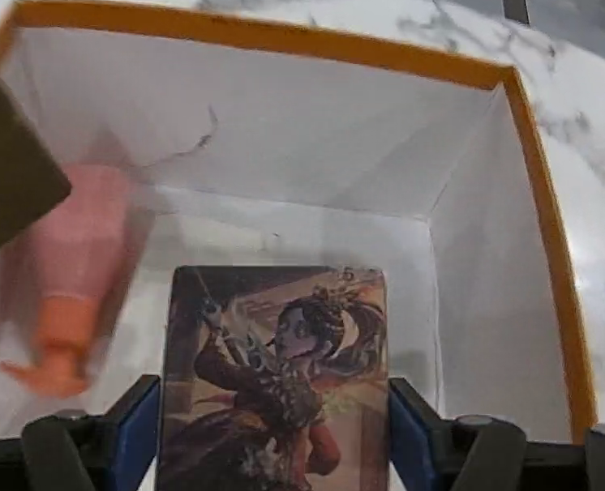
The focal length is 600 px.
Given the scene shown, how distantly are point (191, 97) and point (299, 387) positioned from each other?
0.164 m

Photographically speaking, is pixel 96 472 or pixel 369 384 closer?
pixel 96 472

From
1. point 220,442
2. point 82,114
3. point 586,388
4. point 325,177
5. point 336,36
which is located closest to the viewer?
point 220,442

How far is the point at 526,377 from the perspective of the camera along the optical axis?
20.0cm

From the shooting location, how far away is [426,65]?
0.781 ft

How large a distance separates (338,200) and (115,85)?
127mm

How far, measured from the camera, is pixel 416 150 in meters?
0.279

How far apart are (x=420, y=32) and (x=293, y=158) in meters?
0.208

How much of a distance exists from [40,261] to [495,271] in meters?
0.187

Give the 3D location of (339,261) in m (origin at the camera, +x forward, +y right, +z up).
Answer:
(0.304, 0.018, -0.008)

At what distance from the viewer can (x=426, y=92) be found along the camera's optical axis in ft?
0.821

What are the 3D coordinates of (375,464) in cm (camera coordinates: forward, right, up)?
(12.5, 1.6, -4.7)

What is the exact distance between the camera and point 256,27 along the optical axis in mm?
225

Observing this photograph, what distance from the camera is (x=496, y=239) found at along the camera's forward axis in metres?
0.237

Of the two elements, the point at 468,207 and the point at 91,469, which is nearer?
the point at 91,469

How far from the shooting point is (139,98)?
0.254 metres

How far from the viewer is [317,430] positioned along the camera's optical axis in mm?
127

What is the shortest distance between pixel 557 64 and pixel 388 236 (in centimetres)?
25.2

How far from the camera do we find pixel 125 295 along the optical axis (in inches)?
9.87

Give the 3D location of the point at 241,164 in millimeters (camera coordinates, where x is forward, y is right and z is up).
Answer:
(291, -29, 39)

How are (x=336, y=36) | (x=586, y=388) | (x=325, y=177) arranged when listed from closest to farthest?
(x=586, y=388) < (x=336, y=36) < (x=325, y=177)

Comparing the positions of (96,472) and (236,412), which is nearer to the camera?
(96,472)

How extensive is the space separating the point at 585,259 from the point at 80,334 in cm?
28.3
